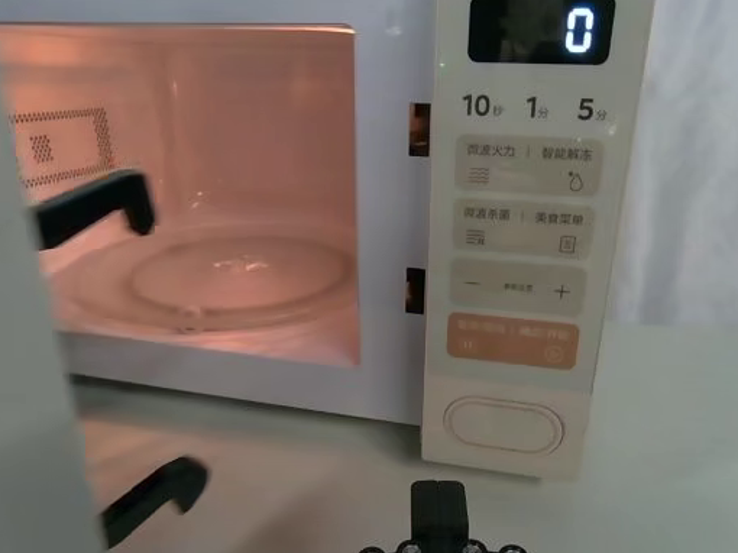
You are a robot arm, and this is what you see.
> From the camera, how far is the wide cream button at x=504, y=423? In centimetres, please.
That's 27.7 centimetres.
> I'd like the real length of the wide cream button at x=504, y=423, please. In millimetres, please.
Probably 58 millimetres.
